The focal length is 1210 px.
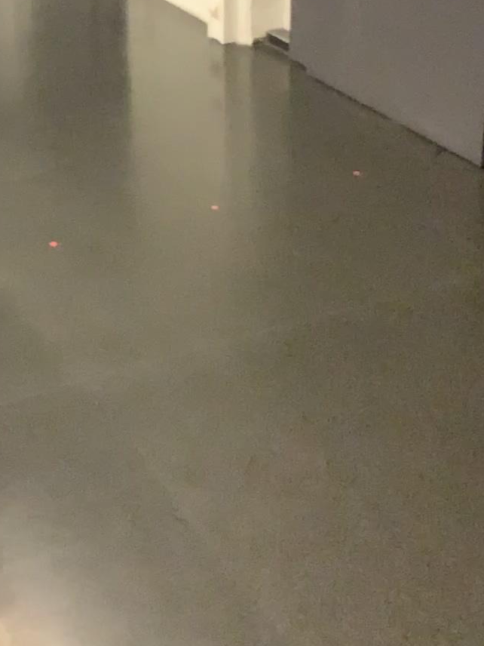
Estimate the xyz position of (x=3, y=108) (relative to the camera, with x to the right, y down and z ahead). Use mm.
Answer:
(-834, -743, 4145)

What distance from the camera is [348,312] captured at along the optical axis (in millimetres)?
2949

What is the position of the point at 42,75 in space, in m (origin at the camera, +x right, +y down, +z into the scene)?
(-0.75, -0.93, 4.45)

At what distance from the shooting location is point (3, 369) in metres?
2.71

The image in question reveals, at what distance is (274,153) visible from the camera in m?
3.80

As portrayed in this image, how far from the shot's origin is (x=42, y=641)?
79.1 inches

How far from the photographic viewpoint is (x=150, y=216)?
11.2 ft

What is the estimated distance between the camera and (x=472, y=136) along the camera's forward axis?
3.69 meters

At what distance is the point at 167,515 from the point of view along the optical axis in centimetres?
229

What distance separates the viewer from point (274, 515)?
2.29 metres

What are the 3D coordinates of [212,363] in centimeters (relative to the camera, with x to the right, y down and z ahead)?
(-7, 9, 275)

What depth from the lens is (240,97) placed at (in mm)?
4258
